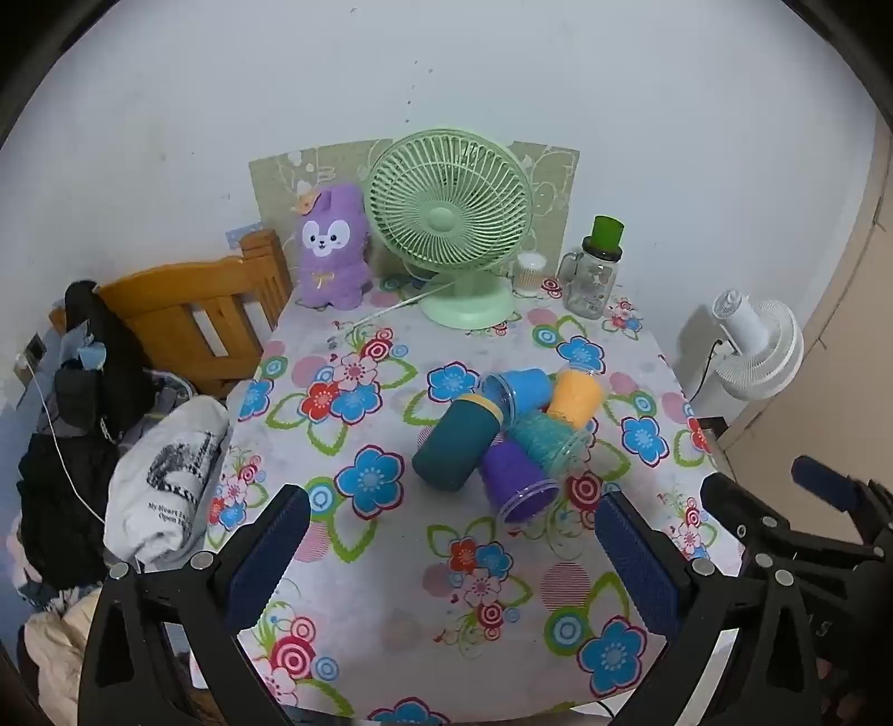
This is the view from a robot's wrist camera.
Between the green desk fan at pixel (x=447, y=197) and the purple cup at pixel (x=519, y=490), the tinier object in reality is the purple cup.
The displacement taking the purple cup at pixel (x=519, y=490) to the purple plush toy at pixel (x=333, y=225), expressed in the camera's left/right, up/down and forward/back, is 26.6 centimeters to the left, 37.7 centimeters up and 19.0 centimeters forward.
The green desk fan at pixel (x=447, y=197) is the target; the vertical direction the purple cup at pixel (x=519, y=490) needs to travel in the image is up.
